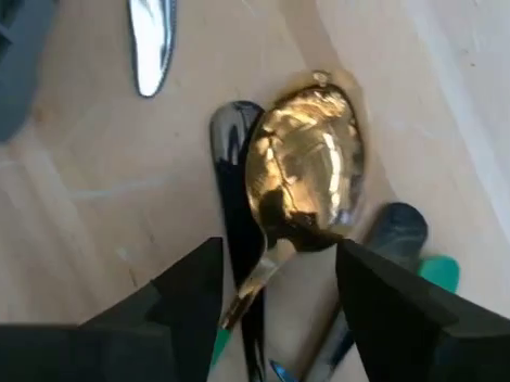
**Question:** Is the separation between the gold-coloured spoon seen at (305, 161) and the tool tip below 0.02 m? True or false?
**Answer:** false

